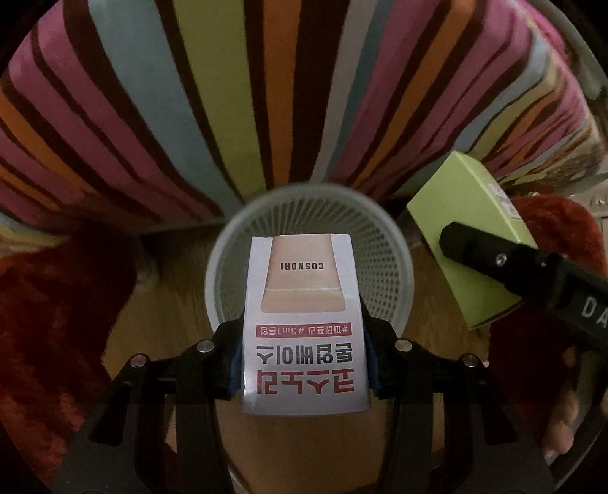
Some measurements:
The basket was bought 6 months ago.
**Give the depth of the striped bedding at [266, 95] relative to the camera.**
About 11.3 cm.

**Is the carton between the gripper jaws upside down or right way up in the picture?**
Its printing appears upside down.

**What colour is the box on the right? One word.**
Green

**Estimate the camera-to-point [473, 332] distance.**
About 55.2 cm.

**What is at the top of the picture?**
Striped fabric

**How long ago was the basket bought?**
6 months ago

